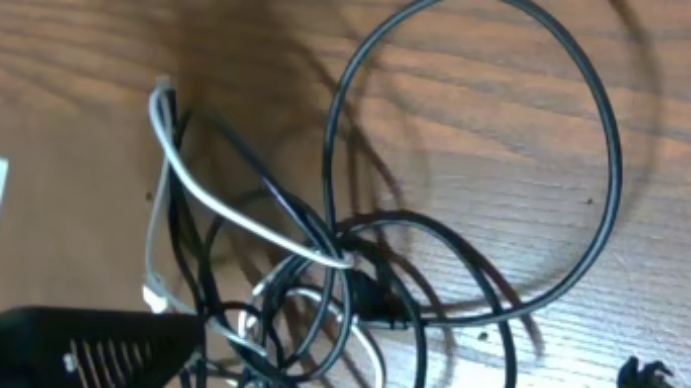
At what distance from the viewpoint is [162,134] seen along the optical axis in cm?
35.4

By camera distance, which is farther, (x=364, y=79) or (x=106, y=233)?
(x=106, y=233)

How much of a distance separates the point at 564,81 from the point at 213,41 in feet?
0.60

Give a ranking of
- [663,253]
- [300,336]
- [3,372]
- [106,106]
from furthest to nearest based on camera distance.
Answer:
[106,106]
[300,336]
[663,253]
[3,372]

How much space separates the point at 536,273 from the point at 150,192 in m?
0.22

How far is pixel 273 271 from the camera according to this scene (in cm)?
34.2

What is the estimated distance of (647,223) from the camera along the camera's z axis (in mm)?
256

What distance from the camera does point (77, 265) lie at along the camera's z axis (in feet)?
1.38

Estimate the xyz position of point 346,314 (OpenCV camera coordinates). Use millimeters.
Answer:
(1, 59, 320)

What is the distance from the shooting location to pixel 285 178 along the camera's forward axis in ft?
1.10

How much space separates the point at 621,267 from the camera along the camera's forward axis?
0.26 meters

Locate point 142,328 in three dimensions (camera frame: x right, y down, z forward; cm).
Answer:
(-8.3, 5.5, 27.0)

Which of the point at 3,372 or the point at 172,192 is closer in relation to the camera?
the point at 3,372

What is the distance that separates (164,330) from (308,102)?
0.417ft

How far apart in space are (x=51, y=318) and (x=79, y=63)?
0.21 meters

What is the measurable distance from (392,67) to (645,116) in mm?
111

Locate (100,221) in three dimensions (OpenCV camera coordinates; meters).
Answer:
(-0.150, 0.017, 0.405)

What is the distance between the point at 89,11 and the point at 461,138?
23.9cm

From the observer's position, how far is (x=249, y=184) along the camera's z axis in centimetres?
34.7

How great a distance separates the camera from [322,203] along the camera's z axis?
0.33 m

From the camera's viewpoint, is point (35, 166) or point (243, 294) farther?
point (35, 166)

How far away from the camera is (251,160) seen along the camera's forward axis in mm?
338

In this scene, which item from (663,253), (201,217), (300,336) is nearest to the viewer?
(663,253)
